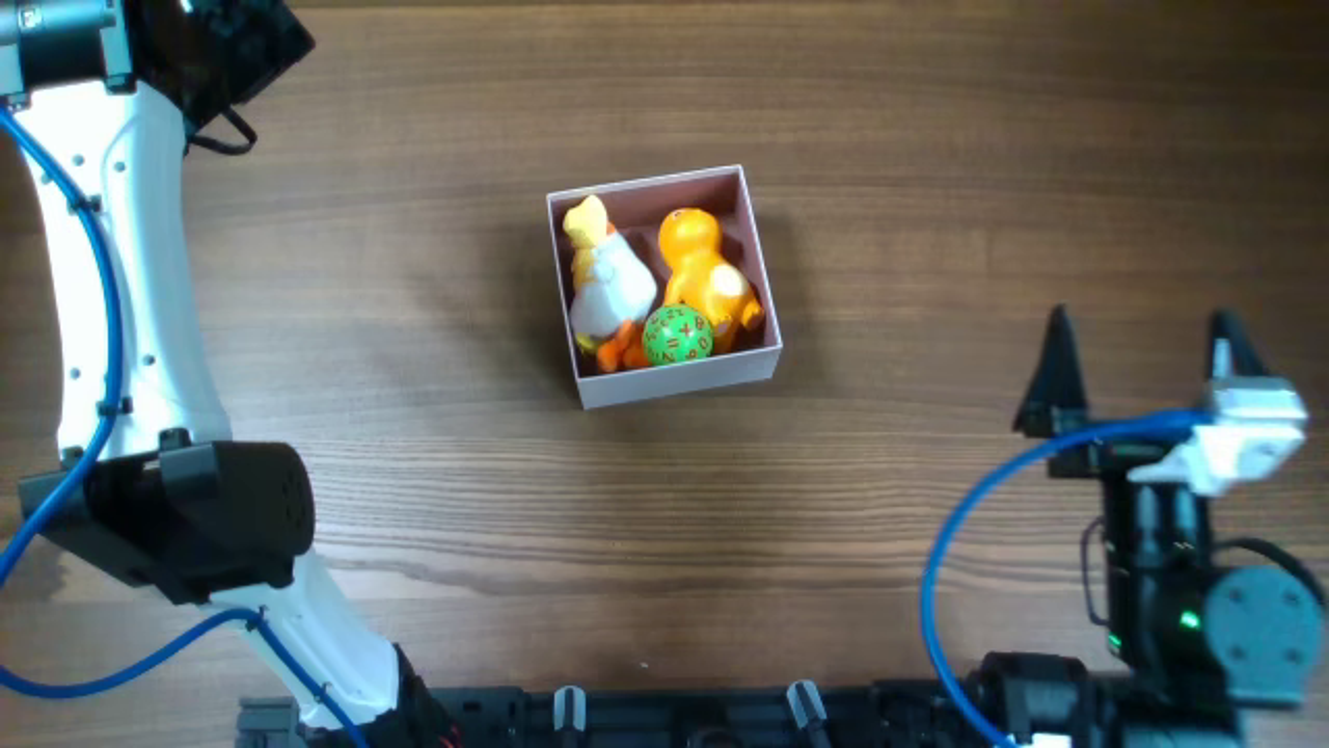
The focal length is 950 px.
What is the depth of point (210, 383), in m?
0.478
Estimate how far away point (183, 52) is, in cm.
49.9
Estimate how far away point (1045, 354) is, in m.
0.582
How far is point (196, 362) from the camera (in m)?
0.468
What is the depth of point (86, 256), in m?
0.440
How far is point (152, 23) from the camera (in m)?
0.467
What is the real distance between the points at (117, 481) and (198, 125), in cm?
26.5
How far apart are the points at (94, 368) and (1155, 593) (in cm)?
53.9
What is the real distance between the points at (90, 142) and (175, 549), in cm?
20.5
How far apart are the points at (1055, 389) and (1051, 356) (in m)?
0.047
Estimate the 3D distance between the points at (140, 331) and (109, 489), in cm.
9.8
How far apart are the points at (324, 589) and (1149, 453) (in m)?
0.500
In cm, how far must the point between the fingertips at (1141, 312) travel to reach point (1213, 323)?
4.8
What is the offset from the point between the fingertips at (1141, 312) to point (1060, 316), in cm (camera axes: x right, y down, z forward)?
-5.3, 0.3, -0.8
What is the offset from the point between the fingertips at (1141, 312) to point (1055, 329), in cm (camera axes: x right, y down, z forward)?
-5.4, 1.0, -0.4
